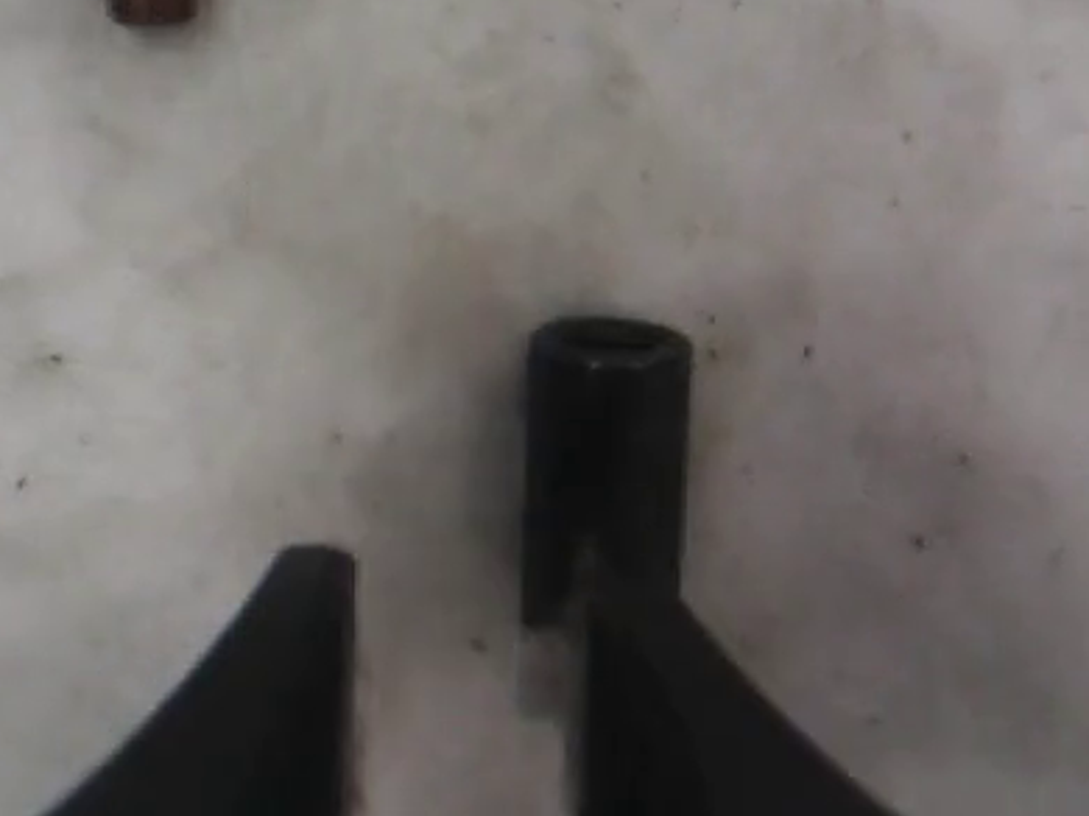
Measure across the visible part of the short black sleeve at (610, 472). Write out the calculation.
True size ≈ 1.7 cm
Edge pixels: (526, 471), (686, 474)
Size in pixels = √((686 − 526)² + (474 − 471)²) = 160 px
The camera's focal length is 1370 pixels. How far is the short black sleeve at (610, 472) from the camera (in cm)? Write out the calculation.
Depth = focal length × true size ÷ size in pixels = 1370 × 1.7 ÷ 160 = 14.6 cm
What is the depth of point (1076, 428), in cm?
16.7
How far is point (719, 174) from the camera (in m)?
0.155
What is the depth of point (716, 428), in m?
0.161
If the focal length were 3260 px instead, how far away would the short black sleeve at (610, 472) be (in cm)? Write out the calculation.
Depth = focal length × true size ÷ size in pixels = 3260 × 1.7 ÷ 160 = 34.6 cm
